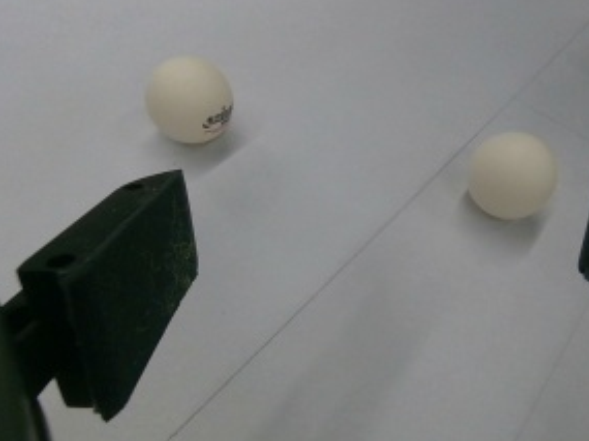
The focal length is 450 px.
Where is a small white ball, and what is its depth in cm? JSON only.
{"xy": [191, 102], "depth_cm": 20.0}
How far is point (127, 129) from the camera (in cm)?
22.5
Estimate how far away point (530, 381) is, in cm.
17.4
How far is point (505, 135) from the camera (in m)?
0.202
